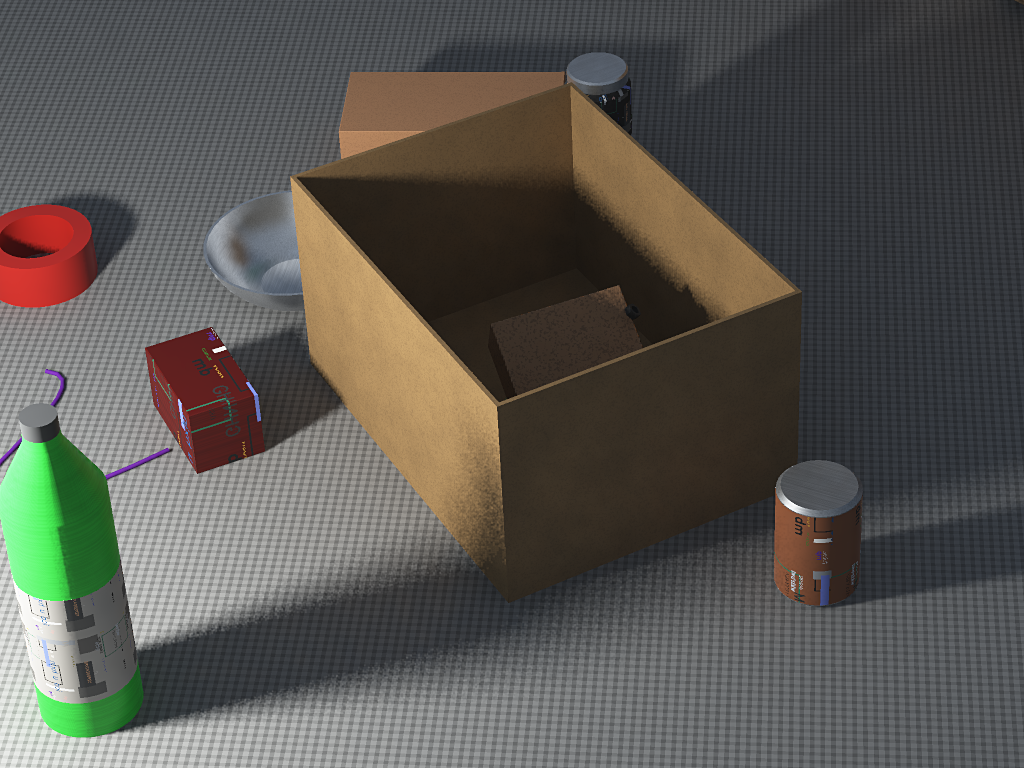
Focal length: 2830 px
(1) what depth is point 394,118 at
[m] Return JSON.
Solution: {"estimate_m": 2.95}
(2) Tell me the distance from the viewpoint to the box near 205,400. [m] Return JSON.
Solution: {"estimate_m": 2.60}
(3) camera to the bottle near 69,582 distance pls
[m] Return JSON.
Solution: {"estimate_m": 2.26}
(4) Quick one: depth of the can near 817,532 (m)? Return JSON.
Solution: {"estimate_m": 2.39}
(5) Distance from camera: which is greater, point 558,543 or point 163,283? Return JSON.
Solution: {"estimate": "point 163,283"}
